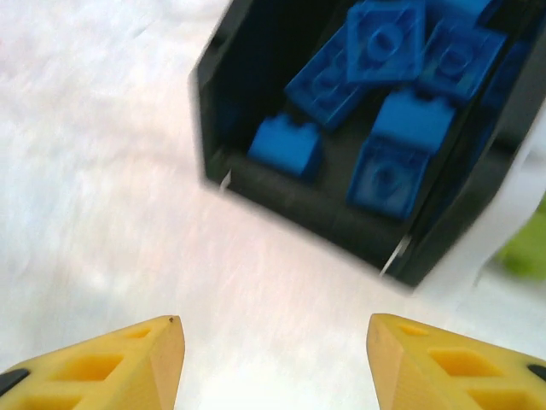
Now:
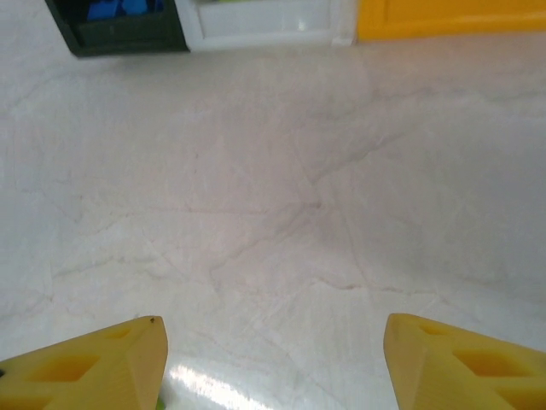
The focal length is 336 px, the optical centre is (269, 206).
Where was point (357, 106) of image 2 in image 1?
out of view
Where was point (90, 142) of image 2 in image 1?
[190, 293]
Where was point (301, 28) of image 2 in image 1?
out of view
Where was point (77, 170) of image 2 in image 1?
hidden
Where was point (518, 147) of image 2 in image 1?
out of view
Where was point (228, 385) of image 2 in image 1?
out of view
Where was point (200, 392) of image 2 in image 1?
out of view
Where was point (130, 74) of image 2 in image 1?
[275, 220]
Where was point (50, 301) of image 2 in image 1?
out of view
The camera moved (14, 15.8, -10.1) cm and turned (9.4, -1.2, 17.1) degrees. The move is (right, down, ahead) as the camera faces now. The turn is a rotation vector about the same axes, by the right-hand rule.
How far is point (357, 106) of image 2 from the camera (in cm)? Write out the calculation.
Same point in image 1: out of view, so can't triangulate
Depth by eye: about 22.2 cm
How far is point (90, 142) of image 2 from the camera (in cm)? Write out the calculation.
Same point in image 1: (190, 293)
Lens distortion: small
With the camera's turn undone = (190, 293) rotated by (-9.4, 1.2, -17.1) degrees = (232, 374)
Shift in y = 374 - 142 = 232 px
Pixels from centre = 374 - 206 = 168 px
Depth = (focal length * move down - pixels from centre * move ahead) / shift = (336 * 15.8 - 168 * (-10.1)) / 232 = (5308.8 - (-1696.8)) / 232 = 7005.6 / 232 = 30.2 cm
